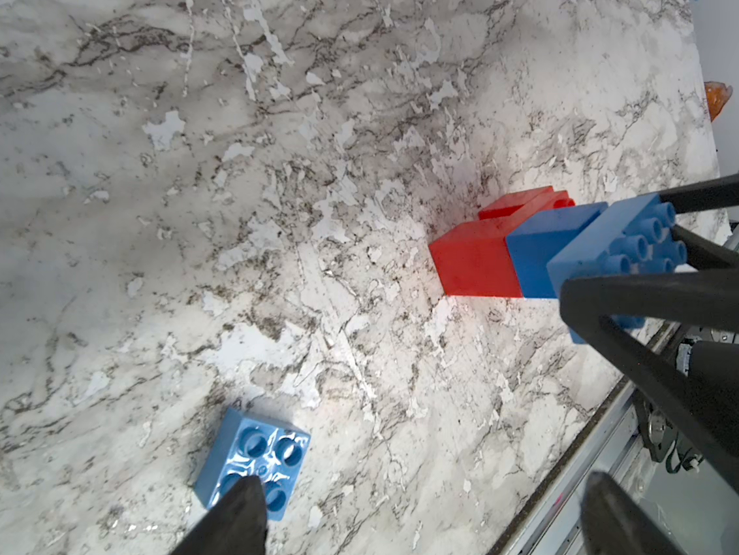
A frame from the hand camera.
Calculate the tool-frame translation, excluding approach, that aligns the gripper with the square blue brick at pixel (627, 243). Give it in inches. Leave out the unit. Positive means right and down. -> 2.7, -0.9
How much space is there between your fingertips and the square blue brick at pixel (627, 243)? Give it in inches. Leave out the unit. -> 3.9
